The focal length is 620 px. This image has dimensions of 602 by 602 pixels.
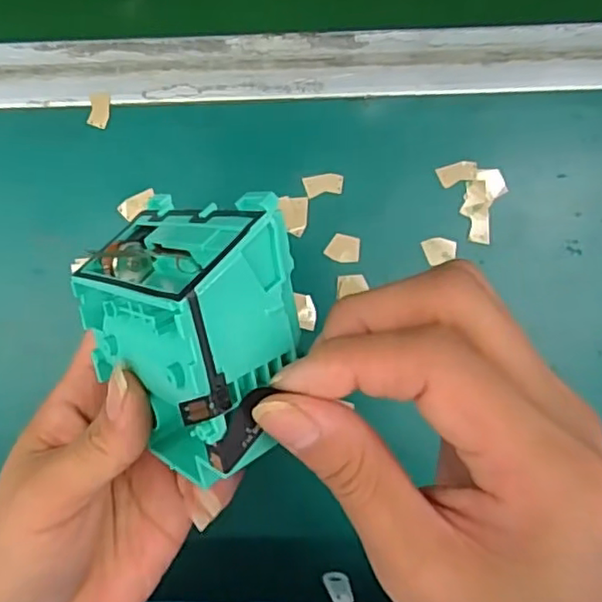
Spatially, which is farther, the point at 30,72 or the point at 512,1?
the point at 512,1

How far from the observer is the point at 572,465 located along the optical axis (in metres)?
0.152

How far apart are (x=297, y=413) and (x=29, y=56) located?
268 millimetres

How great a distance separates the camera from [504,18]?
388mm

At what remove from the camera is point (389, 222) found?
1.100 ft

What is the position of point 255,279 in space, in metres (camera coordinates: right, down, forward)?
(-0.013, -0.006, 0.167)

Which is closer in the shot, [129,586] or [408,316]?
[408,316]

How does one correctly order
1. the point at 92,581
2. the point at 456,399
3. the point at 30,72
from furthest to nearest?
1. the point at 30,72
2. the point at 92,581
3. the point at 456,399

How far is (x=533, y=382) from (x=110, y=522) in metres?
0.154

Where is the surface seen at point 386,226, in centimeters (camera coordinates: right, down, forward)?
(4.5, -4.1, 33.5)

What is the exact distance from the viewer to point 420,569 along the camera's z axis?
16.6 centimetres

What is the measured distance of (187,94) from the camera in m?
0.325

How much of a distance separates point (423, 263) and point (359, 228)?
0.124 ft

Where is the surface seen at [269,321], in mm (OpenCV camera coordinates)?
(-9, 5, 171)

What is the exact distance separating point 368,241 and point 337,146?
54 mm

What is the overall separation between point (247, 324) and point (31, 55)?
24.6cm

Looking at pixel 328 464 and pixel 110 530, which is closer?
pixel 328 464

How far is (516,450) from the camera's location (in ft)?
0.496

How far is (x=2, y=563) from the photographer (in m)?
0.203

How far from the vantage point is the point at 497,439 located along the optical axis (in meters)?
0.152

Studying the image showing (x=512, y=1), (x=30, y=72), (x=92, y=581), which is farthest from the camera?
(x=512, y=1)

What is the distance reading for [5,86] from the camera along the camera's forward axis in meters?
0.313

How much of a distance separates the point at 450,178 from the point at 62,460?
23.8 cm
